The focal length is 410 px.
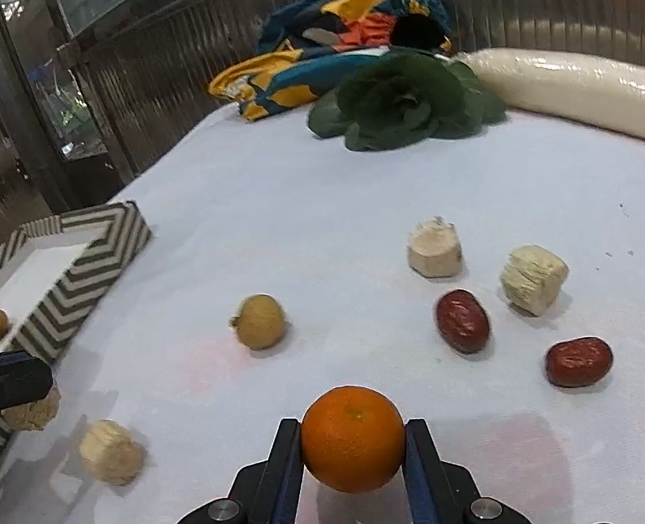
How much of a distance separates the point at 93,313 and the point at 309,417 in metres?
0.21

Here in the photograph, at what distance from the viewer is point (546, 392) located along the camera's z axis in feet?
0.44

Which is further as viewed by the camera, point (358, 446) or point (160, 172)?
point (160, 172)

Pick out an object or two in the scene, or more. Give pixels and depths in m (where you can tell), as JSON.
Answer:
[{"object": "white radish", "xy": [605, 99], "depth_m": 0.277}, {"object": "leafy green vegetable", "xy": [400, 109], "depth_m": 0.345}, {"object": "colourful folded cloth", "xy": [336, 41]}, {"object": "longan", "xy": [259, 320], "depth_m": 0.179}]

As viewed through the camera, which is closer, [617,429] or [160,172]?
[617,429]

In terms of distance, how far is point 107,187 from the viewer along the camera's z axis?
1554mm

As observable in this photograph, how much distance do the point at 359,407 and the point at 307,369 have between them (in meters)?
0.07

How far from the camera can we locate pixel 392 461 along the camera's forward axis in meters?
0.10

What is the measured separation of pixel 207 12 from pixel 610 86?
0.71 meters

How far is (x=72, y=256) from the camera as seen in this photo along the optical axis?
1.092 feet

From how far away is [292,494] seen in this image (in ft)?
0.29

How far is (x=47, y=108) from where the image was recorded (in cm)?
153.4

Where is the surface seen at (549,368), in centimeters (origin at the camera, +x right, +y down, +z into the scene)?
(8.8, 3.8, 13.5)

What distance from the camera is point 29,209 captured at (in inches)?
65.91

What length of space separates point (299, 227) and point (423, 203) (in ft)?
0.27

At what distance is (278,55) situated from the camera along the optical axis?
473 millimetres

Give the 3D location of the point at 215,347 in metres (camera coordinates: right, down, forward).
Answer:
(-0.055, 0.043, 0.199)

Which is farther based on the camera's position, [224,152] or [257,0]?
[257,0]
